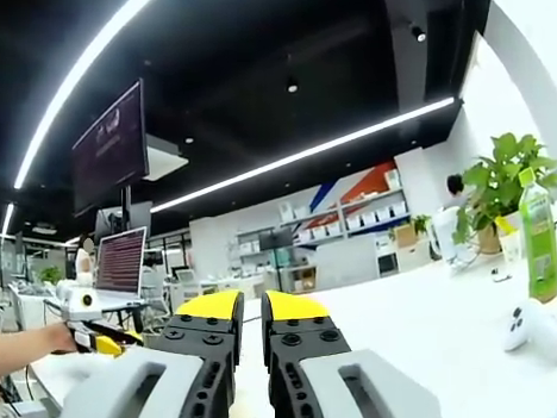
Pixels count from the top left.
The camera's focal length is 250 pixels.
Question: Who's farther from the camera here, the surface at 238,209 or the surface at 389,193? Answer in JSON.
Answer: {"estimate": "surface at 238,209"}

Question: Who's farther from the camera here, the surface at 345,243 or the surface at 279,168? Answer in JSON.
Answer: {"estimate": "surface at 279,168"}

Question: Who's farther from the camera here, the surface at 185,12 or the surface at 313,172? Answer in JSON.
Answer: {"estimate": "surface at 313,172"}

Question: What's the camera's distance to the surface at 176,210 (feet)? Answer in JSON.
Answer: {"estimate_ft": 17.9}

